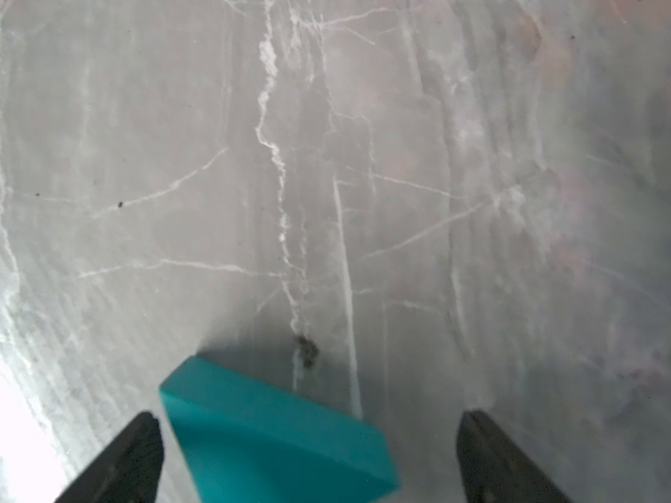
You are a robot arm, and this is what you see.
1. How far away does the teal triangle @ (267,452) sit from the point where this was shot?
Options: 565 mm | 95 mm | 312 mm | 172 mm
95 mm
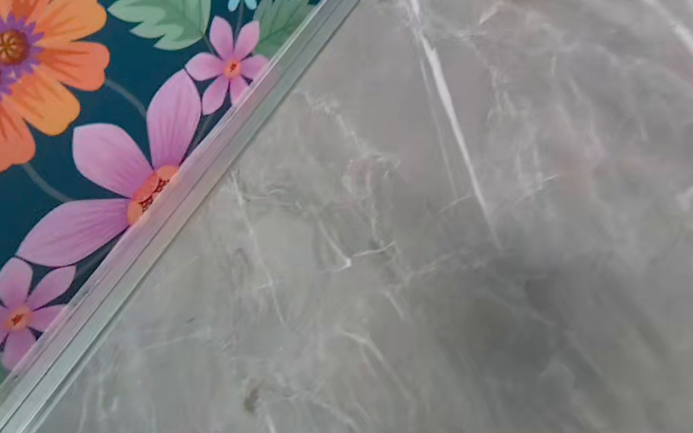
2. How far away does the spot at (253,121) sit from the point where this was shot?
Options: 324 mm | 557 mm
324 mm
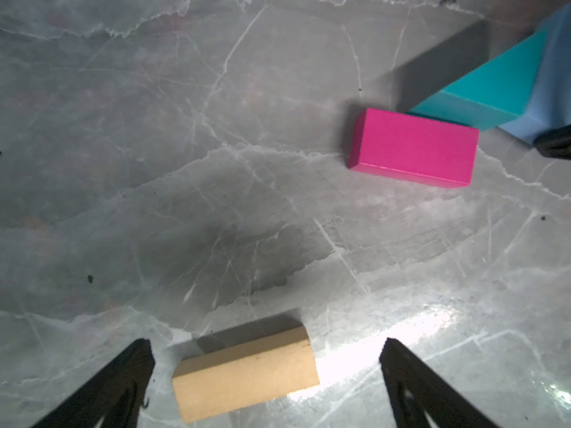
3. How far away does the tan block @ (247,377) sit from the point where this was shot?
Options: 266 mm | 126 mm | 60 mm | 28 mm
126 mm
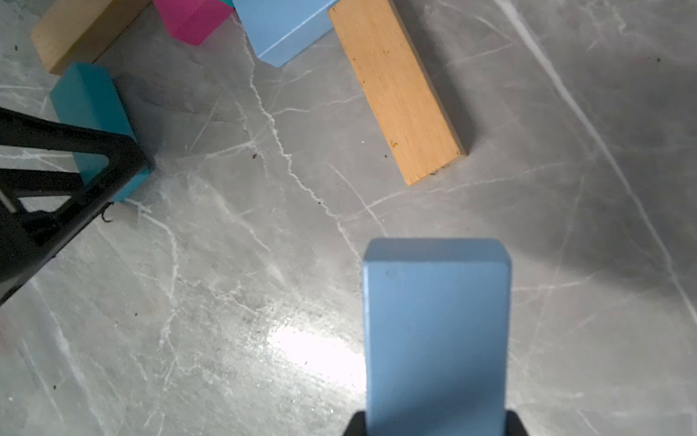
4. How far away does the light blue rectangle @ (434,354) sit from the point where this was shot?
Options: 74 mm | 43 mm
74 mm
